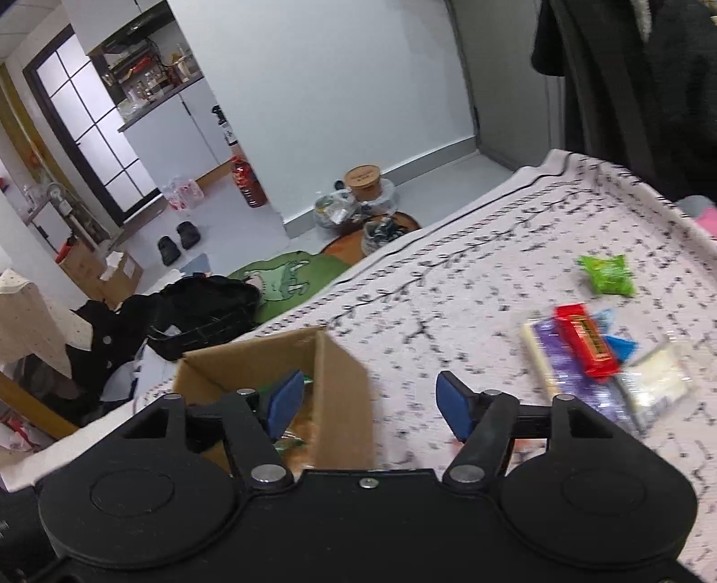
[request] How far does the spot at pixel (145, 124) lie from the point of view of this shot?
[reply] Approx. 1.727 metres
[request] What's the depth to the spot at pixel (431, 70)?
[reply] Approx. 1.080 metres
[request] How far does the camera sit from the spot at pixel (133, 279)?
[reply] Approx. 1.567 metres
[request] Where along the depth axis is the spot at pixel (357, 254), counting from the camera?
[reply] Approx. 1.119 metres
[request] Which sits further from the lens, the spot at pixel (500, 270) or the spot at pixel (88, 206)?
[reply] The spot at pixel (88, 206)
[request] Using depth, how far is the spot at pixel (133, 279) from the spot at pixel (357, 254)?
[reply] Approx. 1.321 metres
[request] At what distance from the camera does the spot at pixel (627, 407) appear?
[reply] Approx. 0.175 metres
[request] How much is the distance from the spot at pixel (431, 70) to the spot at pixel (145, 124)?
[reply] Approx. 1.843 metres
